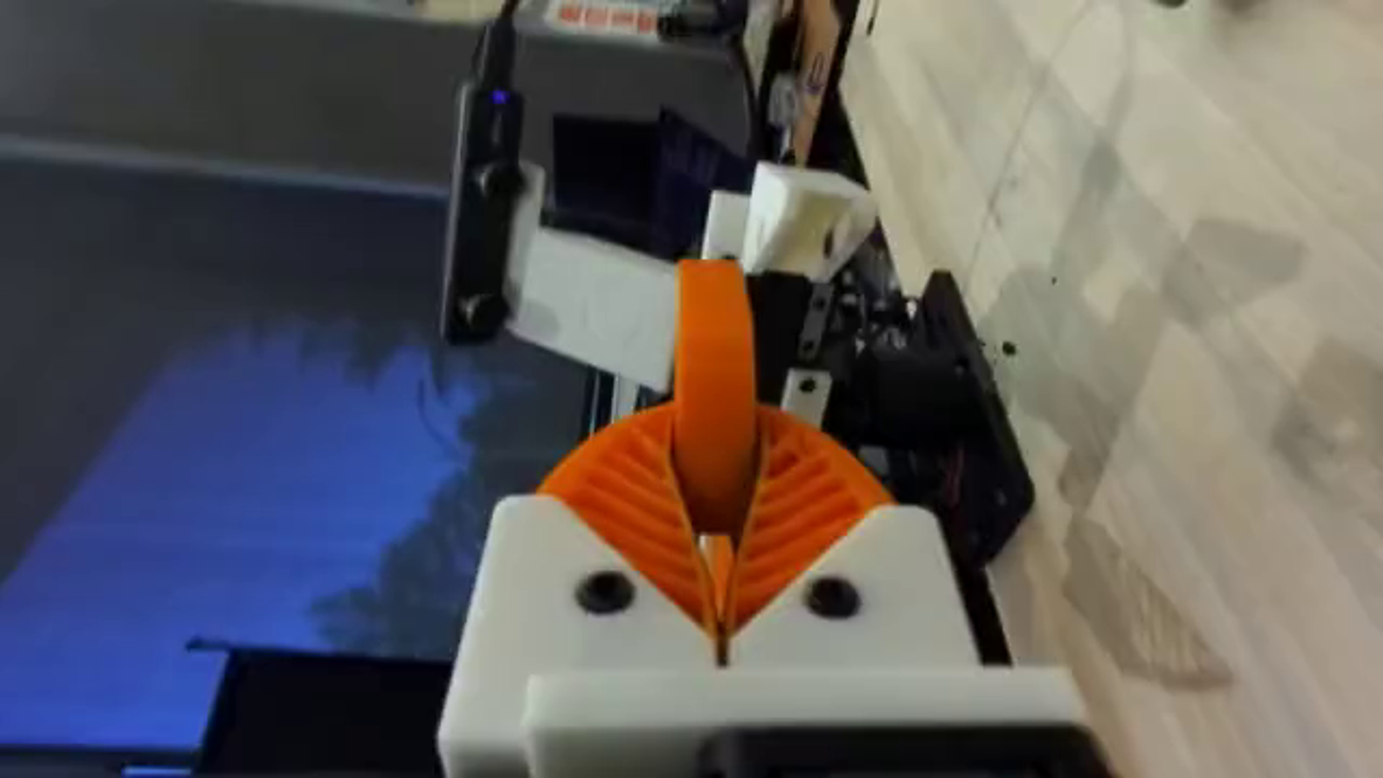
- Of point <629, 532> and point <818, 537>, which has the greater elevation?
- Point <629, 532>
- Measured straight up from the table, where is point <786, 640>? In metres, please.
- 0.200 m
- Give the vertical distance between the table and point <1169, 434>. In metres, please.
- 0.000 m
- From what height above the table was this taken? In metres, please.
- 0.227 m
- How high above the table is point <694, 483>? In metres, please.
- 0.209 m
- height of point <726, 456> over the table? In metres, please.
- 0.204 m
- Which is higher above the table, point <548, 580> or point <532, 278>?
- Point <532, 278>
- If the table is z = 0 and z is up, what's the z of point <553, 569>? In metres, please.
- 0.232 m
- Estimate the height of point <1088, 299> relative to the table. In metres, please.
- 0.000 m
